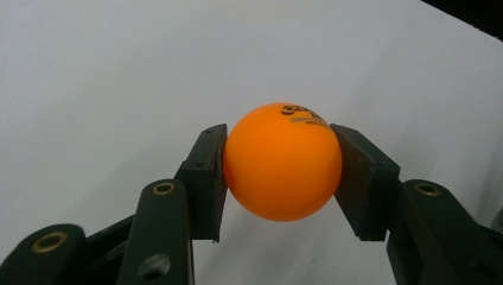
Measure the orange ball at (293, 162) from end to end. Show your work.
Physical size ≈ 3.9 cm
Edge pixels: (223, 162), (341, 162)
Size in the image = 341 - 223 = 118 px
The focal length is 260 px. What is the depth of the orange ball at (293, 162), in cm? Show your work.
Depth = focal length × physical size / size in the image = 260 × 3.9 / 118 = 8.6 cm
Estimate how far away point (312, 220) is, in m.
0.152
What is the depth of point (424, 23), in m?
0.239
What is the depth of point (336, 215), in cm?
15.5
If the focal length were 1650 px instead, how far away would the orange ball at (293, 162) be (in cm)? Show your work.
Depth = focal length × physical size / size in the image = 1650 × 3.9 / 118 = 54.5 cm
